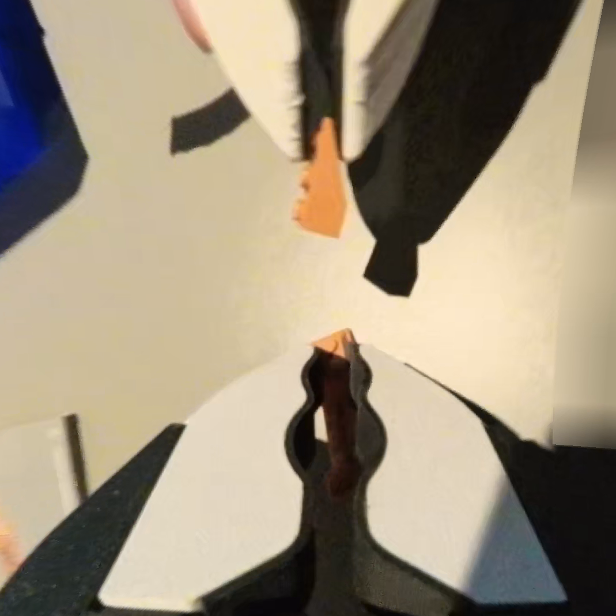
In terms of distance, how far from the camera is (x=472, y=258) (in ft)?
0.487

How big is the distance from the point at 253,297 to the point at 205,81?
0.087 m

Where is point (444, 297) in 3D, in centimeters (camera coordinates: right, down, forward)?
(4.5, -0.2, 15.0)

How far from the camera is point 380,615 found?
5.29 inches

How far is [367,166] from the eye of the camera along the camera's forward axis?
16.8 centimetres

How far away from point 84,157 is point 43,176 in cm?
2.4

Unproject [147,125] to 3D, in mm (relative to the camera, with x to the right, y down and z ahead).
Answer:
(-64, -71, 210)

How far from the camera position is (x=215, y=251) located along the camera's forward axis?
187 mm

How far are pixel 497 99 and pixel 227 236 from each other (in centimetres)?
10.2

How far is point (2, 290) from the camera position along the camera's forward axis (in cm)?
23.0

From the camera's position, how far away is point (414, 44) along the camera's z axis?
4.26 inches

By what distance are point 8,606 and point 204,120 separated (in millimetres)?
178

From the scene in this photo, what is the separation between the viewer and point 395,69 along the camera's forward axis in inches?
4.28

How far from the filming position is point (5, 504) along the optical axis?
205mm

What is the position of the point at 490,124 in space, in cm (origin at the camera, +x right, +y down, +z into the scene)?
(5.8, -5.5, 15.4)

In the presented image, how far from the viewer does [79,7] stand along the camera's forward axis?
0.768ft
